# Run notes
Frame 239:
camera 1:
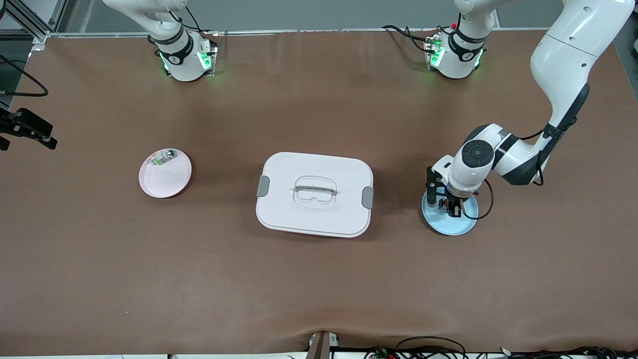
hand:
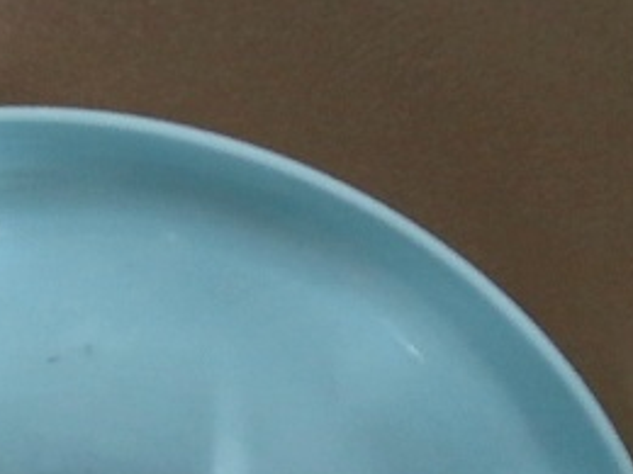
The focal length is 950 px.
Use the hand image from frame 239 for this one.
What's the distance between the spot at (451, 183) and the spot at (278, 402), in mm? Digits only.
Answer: 40
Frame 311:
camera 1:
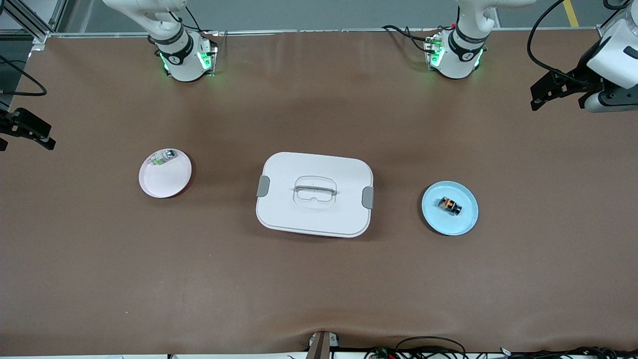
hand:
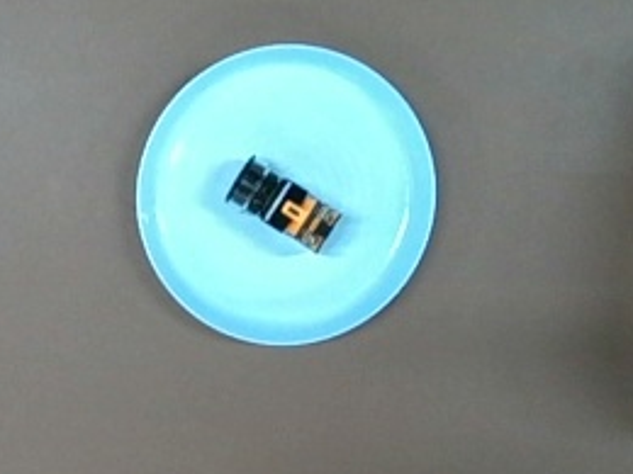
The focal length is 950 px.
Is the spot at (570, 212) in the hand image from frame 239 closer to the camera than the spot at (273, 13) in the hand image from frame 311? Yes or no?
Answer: yes
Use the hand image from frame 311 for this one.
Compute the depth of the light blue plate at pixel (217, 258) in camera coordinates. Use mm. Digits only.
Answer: 611
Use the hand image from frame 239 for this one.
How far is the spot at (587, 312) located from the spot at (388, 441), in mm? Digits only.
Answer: 35
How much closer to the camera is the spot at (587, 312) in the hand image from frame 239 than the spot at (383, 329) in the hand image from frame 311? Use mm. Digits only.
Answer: 483
